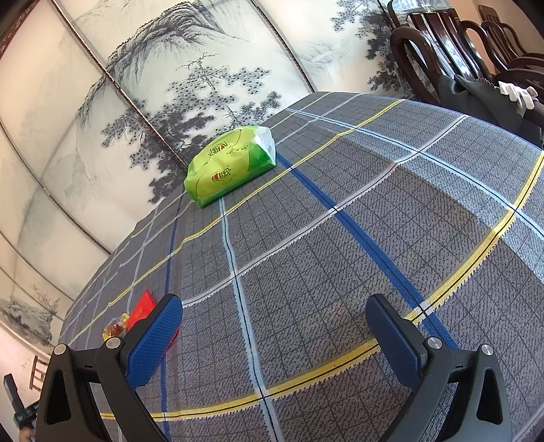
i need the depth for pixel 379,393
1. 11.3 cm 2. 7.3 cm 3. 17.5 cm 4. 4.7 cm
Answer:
2
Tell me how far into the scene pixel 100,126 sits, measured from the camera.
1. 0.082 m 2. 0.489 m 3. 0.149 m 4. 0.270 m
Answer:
2
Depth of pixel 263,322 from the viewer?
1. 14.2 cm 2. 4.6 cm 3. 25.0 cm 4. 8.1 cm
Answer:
1
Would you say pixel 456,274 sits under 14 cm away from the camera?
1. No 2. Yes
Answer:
2
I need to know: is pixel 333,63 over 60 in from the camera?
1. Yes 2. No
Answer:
2
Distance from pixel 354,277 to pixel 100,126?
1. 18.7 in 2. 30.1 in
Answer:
2
